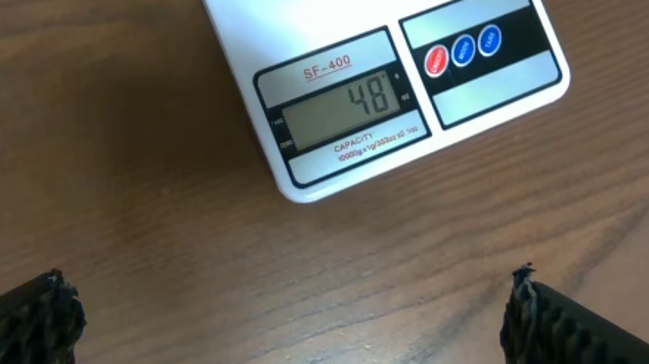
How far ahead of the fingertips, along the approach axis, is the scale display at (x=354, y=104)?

Around 5.1 in.

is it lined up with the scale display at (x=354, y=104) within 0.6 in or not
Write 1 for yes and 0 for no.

0

